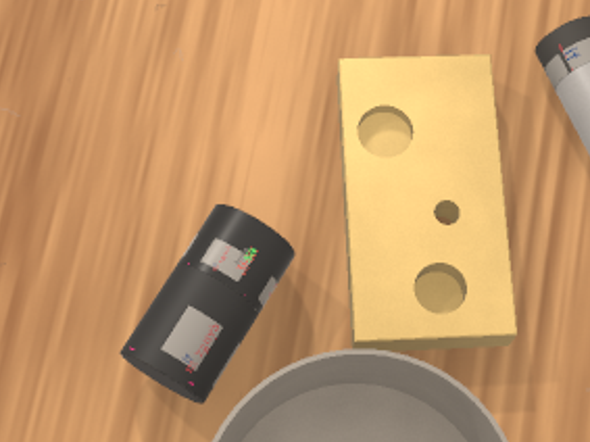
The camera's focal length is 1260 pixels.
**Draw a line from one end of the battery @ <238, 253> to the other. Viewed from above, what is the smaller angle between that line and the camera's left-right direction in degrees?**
59 deg

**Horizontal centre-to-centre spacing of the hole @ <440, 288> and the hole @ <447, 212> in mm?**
28mm

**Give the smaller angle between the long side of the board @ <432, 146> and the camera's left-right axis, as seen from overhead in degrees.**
88 deg

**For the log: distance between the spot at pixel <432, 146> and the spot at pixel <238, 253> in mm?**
82mm

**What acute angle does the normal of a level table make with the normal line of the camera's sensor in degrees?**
18 deg

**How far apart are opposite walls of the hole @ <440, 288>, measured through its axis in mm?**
19mm

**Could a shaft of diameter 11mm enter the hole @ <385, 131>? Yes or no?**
yes

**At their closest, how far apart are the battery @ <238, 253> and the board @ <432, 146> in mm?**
19mm

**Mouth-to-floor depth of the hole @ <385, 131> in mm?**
6mm

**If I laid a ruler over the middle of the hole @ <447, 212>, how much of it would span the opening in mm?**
9mm

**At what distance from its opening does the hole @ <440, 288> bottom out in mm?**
11mm

